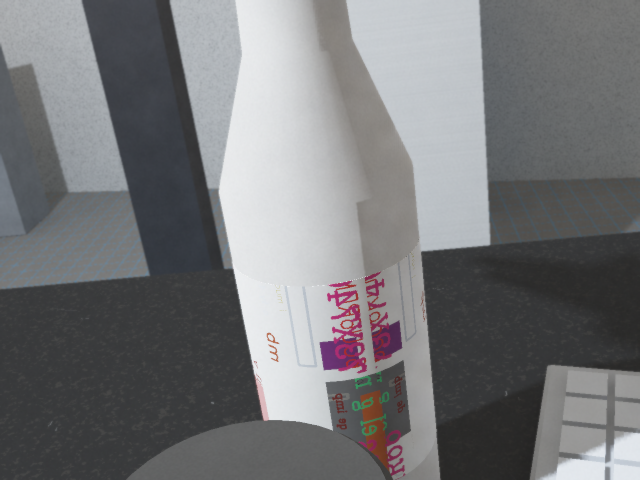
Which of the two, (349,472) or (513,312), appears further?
(513,312)

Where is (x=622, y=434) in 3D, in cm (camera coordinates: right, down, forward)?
(11.4, 7.3, 28.1)

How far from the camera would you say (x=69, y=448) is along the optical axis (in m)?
0.347

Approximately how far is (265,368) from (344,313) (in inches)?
1.46

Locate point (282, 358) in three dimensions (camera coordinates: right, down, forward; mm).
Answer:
(-11, 36, 226)

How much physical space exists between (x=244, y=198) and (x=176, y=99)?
1226 millimetres

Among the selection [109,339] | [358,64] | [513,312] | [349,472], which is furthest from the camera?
[109,339]

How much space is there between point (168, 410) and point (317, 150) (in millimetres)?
210

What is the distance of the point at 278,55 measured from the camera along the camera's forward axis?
0.200 meters

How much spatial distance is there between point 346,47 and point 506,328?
23.1 cm

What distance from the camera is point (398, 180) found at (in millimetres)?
212

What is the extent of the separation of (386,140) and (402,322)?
0.055m

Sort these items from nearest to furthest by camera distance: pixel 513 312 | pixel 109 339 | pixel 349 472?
pixel 349 472
pixel 513 312
pixel 109 339

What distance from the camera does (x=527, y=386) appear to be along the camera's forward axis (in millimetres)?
344

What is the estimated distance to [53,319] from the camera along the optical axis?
1.552 feet

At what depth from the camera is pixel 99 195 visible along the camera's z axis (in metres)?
3.049

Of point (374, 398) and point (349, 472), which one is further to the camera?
point (374, 398)

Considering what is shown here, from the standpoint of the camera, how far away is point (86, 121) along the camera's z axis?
9.769 ft

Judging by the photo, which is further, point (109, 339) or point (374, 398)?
point (109, 339)

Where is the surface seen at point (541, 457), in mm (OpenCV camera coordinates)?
(83, 82, 280)

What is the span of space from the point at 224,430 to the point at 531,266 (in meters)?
0.312

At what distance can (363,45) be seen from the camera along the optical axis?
4.431 ft

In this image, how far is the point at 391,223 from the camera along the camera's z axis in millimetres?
212
